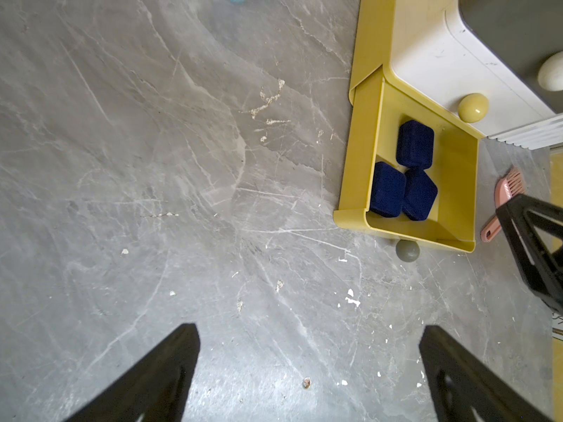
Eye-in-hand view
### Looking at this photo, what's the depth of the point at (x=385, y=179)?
28.3 cm

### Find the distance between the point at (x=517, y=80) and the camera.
19.3 cm

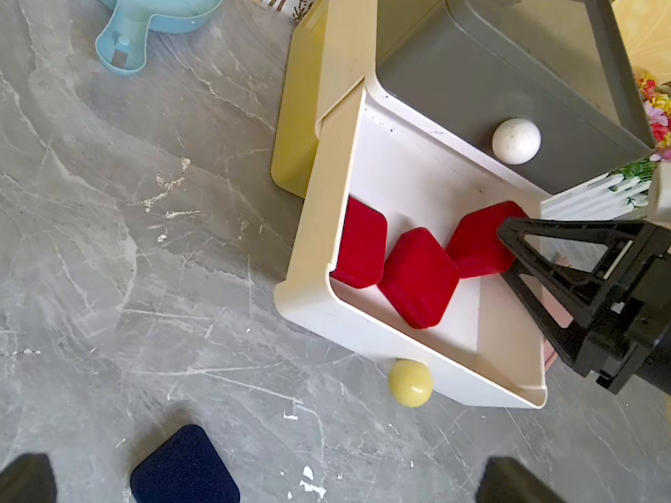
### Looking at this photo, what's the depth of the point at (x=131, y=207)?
32.3 cm

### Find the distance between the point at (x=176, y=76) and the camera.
38.3 cm

